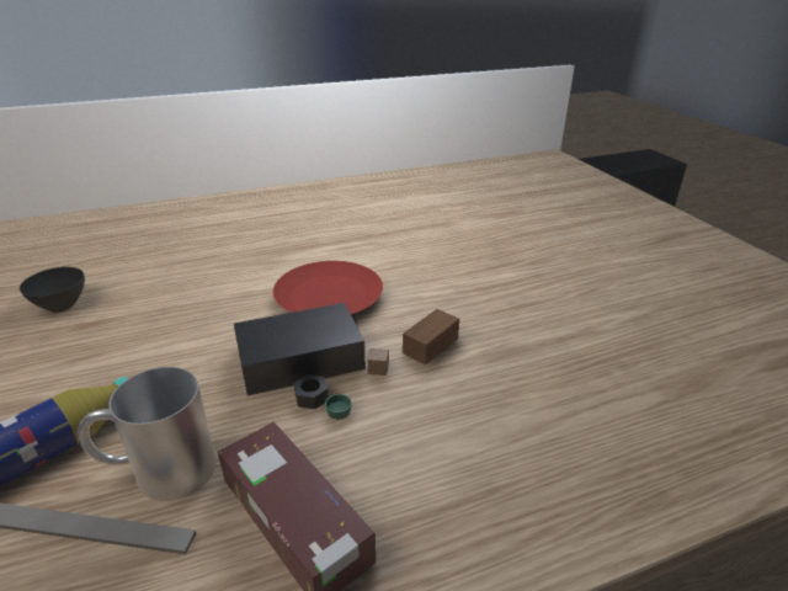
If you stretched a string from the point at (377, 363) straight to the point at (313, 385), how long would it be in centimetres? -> 8.7 cm.
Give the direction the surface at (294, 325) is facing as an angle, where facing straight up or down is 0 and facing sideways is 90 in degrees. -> 0°.
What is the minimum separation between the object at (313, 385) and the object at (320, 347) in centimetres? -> 0.7 cm.
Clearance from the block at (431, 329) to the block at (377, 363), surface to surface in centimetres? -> 2.9 cm.
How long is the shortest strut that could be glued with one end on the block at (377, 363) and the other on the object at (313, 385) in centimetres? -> 6.1 cm.
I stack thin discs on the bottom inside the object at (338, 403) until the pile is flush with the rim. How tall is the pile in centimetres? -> 1.0 cm.
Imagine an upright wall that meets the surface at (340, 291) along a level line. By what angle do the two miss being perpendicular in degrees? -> 0°.
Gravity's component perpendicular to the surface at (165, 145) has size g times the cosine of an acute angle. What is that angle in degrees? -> 90°.
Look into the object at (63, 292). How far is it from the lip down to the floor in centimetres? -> 4.4 cm.
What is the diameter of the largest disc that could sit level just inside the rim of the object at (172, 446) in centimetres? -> 7.9 cm.
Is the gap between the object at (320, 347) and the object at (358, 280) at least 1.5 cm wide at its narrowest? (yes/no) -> No.
